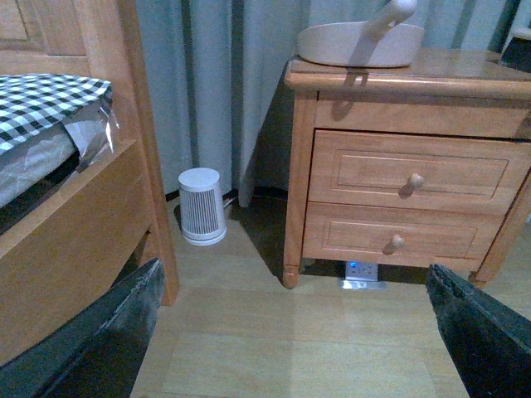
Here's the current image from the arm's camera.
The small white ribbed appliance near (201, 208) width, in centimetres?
It's about 11.4 cm across.

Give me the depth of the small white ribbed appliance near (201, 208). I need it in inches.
Roughly 34.6 in from the viewpoint.

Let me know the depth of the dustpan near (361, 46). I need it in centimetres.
Maybe 52.6 cm.

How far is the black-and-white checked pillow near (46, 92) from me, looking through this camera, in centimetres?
The depth is 39.4 cm.

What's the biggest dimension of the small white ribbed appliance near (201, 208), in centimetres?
Roughly 22.0 cm.

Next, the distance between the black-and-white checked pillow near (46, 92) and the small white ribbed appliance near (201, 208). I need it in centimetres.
Around 51.6 cm.

